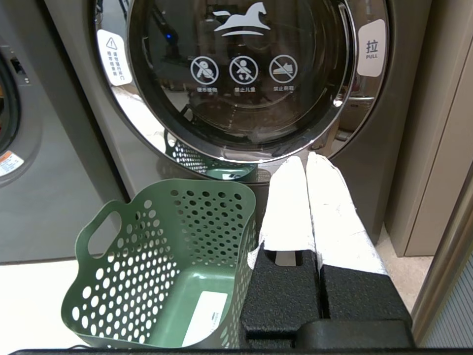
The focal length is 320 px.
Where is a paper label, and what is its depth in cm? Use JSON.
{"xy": [372, 32], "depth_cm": 55.9}
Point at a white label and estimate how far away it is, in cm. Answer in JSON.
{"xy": [110, 41], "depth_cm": 56.7}
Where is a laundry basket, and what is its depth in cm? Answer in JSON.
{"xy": [153, 295], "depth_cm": 77.3}
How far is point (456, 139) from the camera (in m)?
0.675
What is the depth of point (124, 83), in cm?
61.2
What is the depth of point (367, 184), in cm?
77.7
